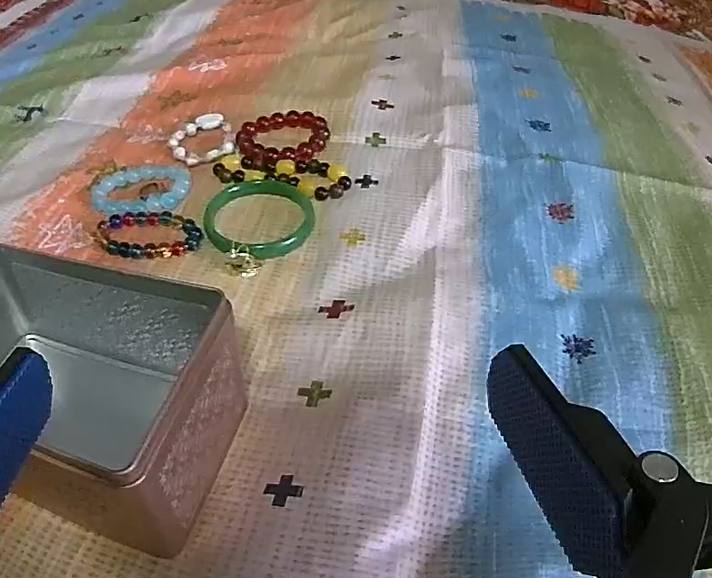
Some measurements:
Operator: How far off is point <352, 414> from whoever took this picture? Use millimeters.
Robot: Maybe 251 millimeters.
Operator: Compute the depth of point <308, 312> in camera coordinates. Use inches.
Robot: Around 11.9 inches.
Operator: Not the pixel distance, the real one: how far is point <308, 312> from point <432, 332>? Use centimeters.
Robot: Around 6.9 centimeters.
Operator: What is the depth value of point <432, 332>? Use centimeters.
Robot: 28.8 centimeters.
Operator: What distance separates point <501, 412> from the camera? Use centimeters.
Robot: Roughly 11.1 centimeters.
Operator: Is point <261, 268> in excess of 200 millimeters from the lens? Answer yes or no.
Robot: Yes
